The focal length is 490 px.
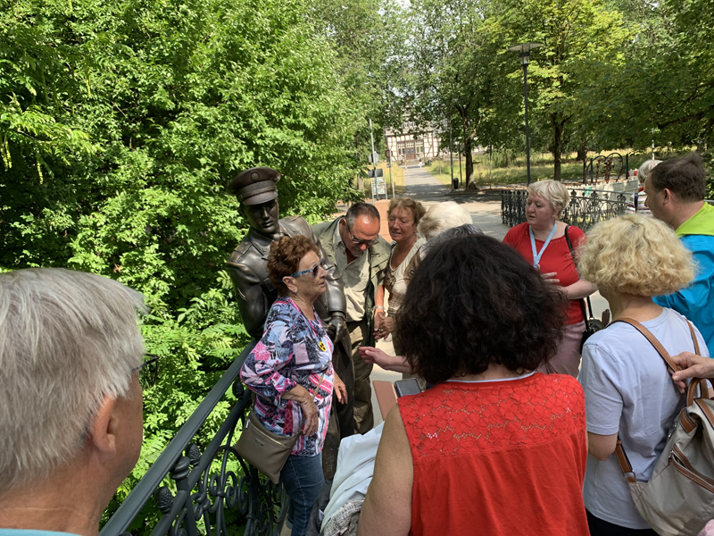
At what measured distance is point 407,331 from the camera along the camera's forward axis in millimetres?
1313

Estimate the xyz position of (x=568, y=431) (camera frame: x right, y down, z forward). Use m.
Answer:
(0.54, 0.41, 1.23)

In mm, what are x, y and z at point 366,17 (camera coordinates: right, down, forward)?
(490, -13093, 25406)

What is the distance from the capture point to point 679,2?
9680 millimetres

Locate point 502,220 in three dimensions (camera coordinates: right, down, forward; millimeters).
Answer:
(5621, -1851, 18828)

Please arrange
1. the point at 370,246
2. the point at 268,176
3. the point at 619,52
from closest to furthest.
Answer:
the point at 268,176 < the point at 370,246 < the point at 619,52

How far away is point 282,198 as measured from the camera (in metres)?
8.46

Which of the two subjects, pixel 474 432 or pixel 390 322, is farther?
pixel 390 322

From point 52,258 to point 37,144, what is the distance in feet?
8.05

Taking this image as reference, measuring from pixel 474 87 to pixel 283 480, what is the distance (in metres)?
31.1

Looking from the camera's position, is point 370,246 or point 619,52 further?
point 619,52

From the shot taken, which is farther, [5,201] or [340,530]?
[5,201]

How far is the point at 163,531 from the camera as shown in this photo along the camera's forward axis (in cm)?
148

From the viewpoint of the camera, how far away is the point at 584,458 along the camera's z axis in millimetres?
1288

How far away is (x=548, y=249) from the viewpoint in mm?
3369

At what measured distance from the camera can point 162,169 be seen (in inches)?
275

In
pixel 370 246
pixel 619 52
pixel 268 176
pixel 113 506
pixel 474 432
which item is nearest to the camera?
pixel 474 432

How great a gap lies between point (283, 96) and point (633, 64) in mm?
7093

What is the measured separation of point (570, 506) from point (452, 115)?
117 ft

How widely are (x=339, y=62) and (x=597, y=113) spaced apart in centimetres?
701

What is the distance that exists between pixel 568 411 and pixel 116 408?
1044 millimetres

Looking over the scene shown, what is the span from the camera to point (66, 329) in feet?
2.63

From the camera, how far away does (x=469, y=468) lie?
3.80 feet
